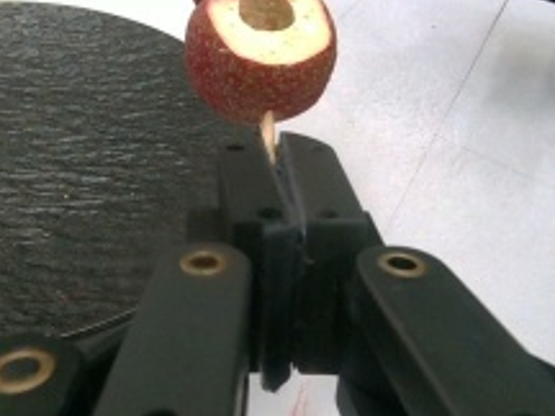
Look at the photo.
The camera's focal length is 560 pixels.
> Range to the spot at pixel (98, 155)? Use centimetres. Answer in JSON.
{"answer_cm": 23.5}
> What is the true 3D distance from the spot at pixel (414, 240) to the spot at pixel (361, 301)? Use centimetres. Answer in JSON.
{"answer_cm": 17.8}
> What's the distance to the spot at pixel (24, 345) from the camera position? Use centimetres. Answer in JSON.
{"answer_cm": 6.1}
